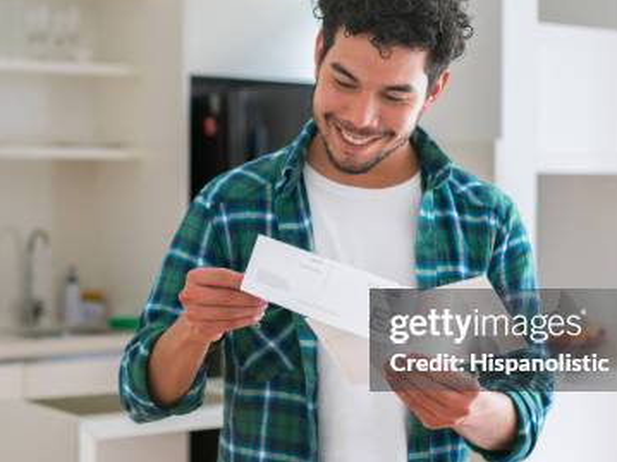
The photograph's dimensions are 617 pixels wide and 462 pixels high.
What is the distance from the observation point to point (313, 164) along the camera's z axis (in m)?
1.86

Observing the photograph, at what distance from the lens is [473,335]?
1.75m

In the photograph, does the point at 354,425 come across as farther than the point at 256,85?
No

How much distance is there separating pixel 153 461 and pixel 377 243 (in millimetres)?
1979

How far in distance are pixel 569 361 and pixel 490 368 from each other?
205cm

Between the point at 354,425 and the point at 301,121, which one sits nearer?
the point at 354,425

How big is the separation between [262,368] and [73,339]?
9.20ft

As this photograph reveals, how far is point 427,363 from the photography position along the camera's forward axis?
1601mm

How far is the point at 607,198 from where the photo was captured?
14.2ft

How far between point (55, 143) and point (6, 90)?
11.3 inches

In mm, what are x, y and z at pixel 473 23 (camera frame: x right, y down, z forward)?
(468, -591, 3701)

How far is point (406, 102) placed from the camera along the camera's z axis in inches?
67.9

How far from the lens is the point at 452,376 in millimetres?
1590

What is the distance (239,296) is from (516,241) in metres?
0.49

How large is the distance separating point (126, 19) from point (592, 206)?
1917 millimetres

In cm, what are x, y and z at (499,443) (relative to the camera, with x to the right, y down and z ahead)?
(26, 29, 175)

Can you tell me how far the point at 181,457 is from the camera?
363 centimetres

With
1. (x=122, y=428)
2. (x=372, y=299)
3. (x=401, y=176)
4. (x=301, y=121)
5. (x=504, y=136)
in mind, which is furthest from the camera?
(x=301, y=121)

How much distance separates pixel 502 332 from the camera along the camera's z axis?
1806mm

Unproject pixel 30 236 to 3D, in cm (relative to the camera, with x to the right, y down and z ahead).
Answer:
(-109, 2, 507)

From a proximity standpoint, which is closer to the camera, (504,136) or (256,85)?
(504,136)

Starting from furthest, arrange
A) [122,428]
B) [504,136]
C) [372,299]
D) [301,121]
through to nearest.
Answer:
1. [301,121]
2. [504,136]
3. [122,428]
4. [372,299]

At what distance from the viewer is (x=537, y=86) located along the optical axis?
3.70 m
